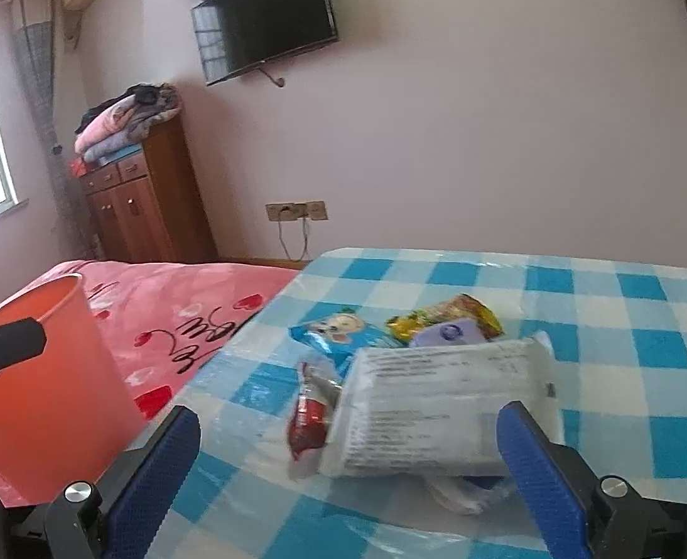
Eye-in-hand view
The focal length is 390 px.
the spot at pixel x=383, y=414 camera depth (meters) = 0.22
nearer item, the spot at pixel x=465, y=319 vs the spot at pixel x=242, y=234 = spot at pixel x=465, y=319
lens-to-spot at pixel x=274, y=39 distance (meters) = 1.35
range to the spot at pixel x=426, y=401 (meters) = 0.22
